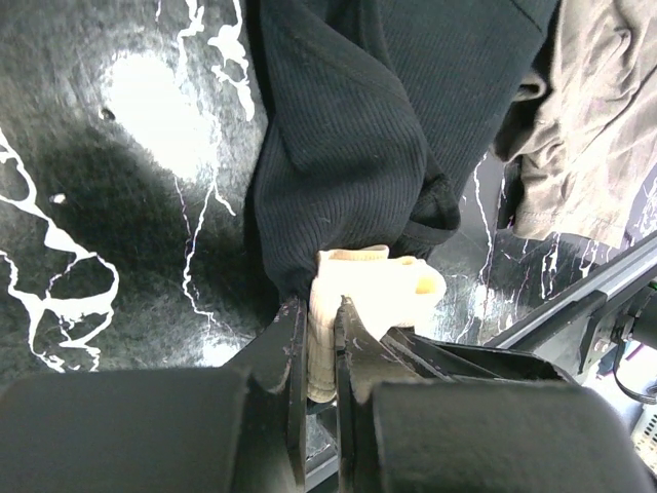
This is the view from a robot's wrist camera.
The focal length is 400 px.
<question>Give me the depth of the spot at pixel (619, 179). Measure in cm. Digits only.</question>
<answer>27.5</answer>
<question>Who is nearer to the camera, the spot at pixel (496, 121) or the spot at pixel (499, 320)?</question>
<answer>spot at pixel (496, 121)</answer>
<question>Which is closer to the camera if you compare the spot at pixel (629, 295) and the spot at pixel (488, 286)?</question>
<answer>spot at pixel (488, 286)</answer>
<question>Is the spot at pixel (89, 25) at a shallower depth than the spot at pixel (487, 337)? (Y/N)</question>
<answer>Y</answer>
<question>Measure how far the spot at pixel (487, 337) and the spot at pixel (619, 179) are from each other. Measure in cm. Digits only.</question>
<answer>14.4</answer>
